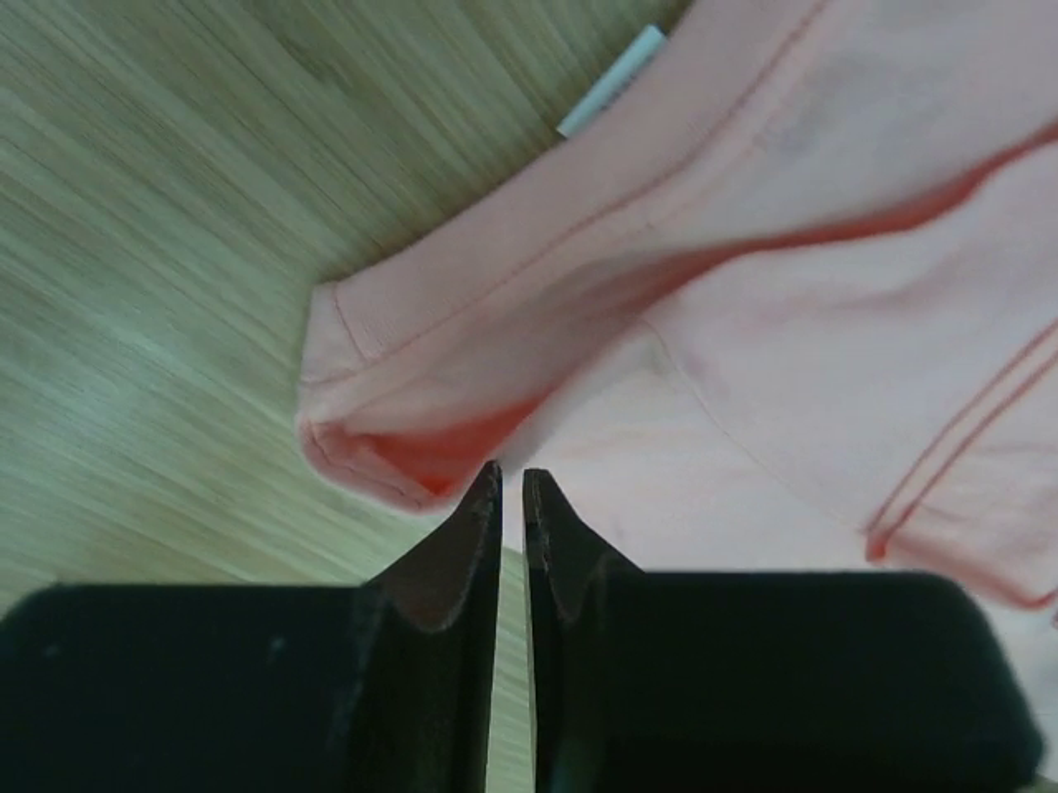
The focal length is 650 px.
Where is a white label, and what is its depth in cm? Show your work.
Location: (607, 81)
Opposite edges: (564, 137), (659, 30)
Size in the image = √((659 − 564)² + (137 − 30)²) = 143 px
Physical size ≈ 2.6 cm
Distance = focal length × physical size ÷ size in the image = 650 × 2.6 ÷ 143 = 11.8 cm
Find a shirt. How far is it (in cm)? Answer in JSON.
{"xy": [794, 331], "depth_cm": 16.6}
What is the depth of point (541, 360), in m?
0.166
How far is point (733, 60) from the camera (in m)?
0.122
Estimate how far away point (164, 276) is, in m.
0.142
